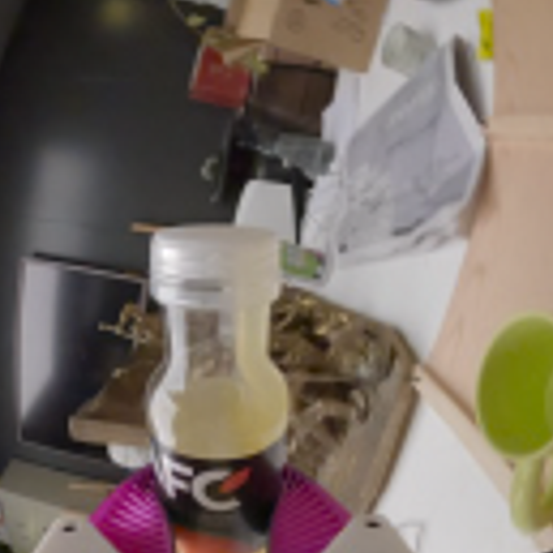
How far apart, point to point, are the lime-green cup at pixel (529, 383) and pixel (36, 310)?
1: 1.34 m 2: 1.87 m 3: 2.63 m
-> 3
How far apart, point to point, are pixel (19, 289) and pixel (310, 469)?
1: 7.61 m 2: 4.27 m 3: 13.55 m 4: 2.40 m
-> 4
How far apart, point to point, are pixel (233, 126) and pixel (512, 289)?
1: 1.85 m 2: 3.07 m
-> 1
